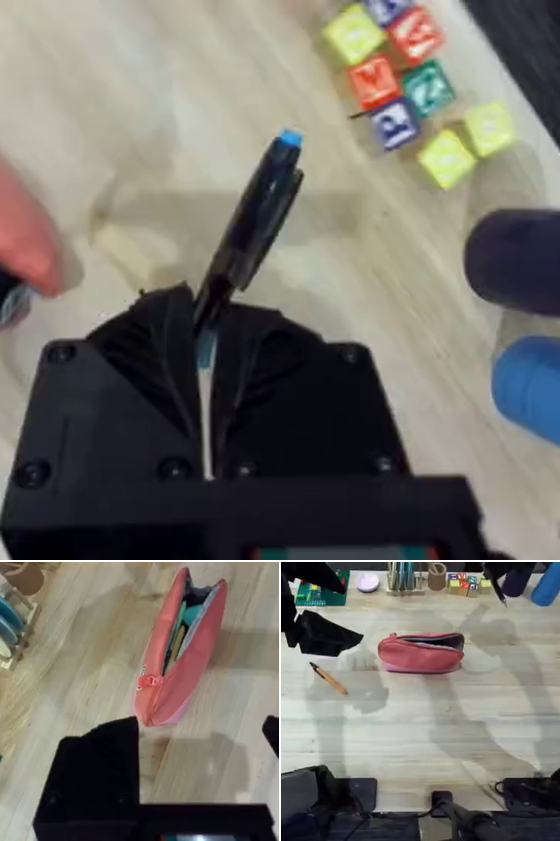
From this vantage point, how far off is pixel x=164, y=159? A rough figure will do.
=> 380 millimetres.
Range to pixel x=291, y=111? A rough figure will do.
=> 401 millimetres.
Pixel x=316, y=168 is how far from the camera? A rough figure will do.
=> 411 millimetres.
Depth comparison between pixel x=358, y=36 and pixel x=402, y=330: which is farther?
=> Pixel x=402, y=330.
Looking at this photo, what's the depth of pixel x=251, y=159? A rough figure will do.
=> 397 millimetres.
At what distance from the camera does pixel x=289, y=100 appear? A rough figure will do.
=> 399 millimetres.
